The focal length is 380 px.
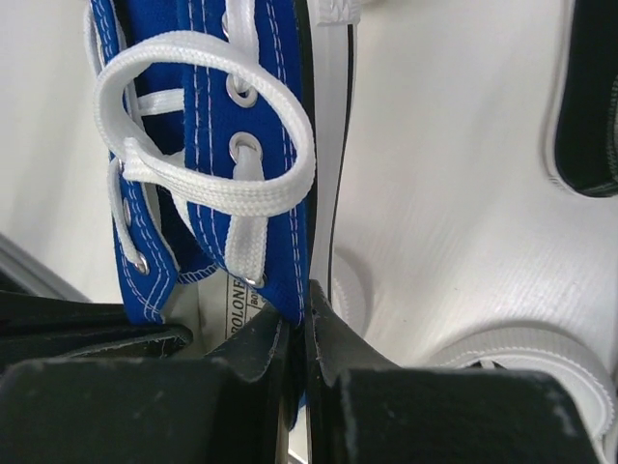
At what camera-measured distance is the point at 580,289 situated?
0.274 meters

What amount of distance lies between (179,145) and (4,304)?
0.093 meters

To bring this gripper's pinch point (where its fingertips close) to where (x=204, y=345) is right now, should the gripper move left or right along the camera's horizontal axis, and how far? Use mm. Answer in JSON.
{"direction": "left", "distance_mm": 43}

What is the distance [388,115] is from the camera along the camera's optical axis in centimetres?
32.1

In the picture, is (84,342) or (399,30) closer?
(84,342)

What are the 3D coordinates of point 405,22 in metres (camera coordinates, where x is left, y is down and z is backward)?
(-0.080, -0.176, -0.312)

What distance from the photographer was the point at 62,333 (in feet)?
0.460

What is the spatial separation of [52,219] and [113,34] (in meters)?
0.478

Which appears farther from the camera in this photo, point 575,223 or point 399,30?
point 399,30

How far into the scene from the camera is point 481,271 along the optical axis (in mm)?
299

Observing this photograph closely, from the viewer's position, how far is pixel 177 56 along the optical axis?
92 millimetres

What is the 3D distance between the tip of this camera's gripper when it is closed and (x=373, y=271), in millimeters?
193

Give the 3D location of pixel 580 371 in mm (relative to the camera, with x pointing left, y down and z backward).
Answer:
(-178, 89, -245)

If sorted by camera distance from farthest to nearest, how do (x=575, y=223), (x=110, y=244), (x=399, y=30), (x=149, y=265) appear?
(x=110, y=244) → (x=399, y=30) → (x=575, y=223) → (x=149, y=265)

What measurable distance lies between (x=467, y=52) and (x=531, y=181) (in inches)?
4.41

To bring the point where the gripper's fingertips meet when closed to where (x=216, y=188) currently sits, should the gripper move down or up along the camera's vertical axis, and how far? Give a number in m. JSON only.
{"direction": "up", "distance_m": 0.031}

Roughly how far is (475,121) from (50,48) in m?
0.519

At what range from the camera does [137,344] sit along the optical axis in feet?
0.492

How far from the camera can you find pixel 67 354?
13.6cm

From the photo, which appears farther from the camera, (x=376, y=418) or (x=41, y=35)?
(x=41, y=35)

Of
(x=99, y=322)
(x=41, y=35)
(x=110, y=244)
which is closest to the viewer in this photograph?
(x=99, y=322)

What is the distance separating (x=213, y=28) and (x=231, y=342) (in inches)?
3.12

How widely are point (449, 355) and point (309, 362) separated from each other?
25.7 cm

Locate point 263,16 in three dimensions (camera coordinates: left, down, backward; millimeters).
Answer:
(12, -59, -101)

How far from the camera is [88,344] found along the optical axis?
0.142 meters

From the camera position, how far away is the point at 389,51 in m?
0.318

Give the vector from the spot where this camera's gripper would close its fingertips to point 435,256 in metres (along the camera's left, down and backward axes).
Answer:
(-0.108, -0.002, -0.163)
